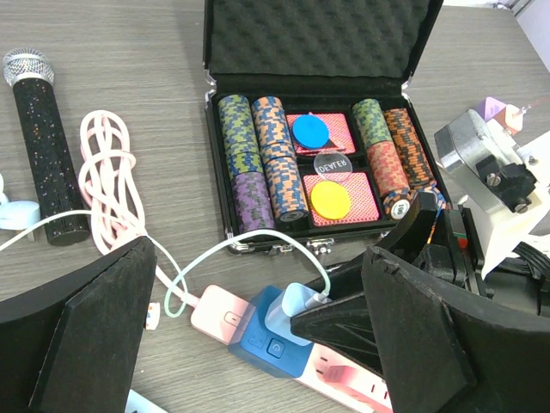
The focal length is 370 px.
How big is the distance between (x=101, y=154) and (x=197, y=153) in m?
0.114

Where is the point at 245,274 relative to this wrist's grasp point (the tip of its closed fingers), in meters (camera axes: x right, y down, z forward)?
(-0.027, 0.056, 0.263)

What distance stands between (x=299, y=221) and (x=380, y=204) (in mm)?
109

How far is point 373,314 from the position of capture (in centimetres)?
13.5

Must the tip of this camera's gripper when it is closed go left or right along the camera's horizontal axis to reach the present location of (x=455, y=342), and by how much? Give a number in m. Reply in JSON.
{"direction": "right", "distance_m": 0.044}

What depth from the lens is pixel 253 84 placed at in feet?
1.550

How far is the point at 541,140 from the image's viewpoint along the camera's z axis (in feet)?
0.519

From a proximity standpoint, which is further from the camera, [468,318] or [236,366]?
[236,366]

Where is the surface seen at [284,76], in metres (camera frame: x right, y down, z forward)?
(0.012, -0.172, 0.491)

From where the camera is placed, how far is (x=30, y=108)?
38.2 cm

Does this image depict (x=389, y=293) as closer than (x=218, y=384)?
Yes

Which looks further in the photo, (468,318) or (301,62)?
(301,62)

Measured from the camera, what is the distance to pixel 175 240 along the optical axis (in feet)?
1.333

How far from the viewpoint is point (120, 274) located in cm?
11.1

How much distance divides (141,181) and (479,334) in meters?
0.406

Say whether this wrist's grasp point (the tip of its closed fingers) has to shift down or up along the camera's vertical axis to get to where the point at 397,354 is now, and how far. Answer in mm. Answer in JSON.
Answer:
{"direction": "down", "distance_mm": 25}

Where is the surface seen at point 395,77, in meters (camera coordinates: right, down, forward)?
(0.176, -0.189, 0.544)

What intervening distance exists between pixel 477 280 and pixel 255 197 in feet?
0.819

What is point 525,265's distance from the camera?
0.702 ft

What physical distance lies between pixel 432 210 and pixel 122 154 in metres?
0.315

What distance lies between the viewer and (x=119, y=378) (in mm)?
110

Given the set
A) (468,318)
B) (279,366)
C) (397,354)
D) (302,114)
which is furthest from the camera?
(302,114)

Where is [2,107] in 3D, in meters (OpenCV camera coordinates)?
(-0.312, -0.112, 0.414)

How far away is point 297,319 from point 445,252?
11.1 cm

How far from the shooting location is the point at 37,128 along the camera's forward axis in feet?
1.236

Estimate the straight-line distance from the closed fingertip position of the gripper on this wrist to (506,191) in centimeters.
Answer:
11.4

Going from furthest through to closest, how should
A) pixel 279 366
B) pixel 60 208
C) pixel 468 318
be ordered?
pixel 60 208 → pixel 279 366 → pixel 468 318
